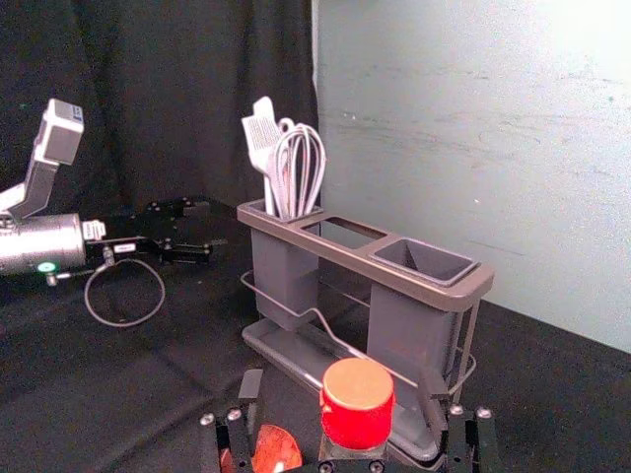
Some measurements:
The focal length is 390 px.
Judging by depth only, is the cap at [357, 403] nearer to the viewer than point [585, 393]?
yep

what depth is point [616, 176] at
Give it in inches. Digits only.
24.8

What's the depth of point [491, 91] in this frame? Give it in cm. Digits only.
71.4

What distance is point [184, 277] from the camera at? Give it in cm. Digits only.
57.5

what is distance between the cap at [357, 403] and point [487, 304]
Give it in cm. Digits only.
43.7

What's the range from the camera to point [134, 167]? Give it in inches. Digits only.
33.0

